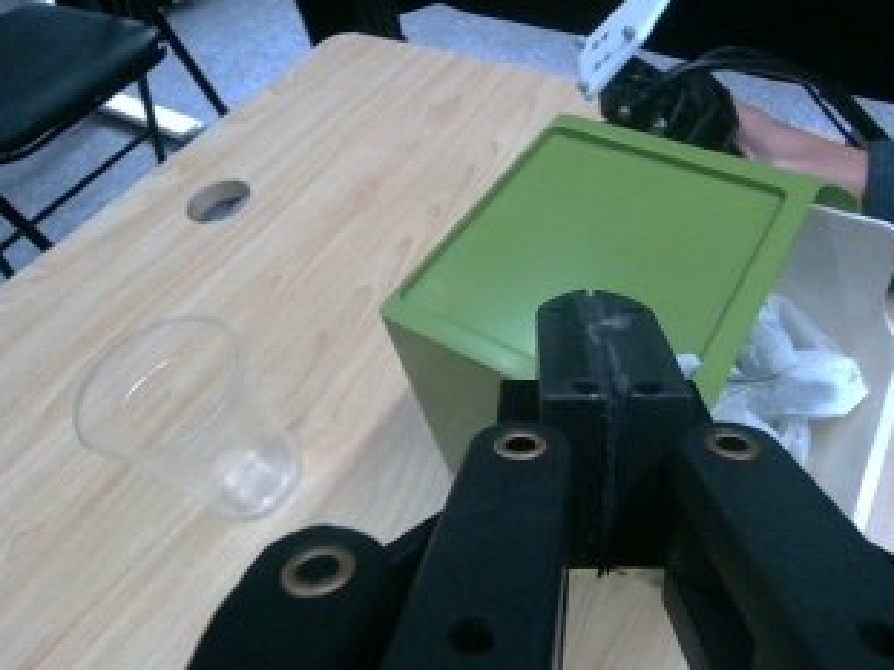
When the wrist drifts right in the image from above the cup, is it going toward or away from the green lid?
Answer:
toward
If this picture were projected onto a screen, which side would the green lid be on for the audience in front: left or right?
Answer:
right
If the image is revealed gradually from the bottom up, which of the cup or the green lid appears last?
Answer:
the green lid
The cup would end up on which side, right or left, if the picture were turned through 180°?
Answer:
right
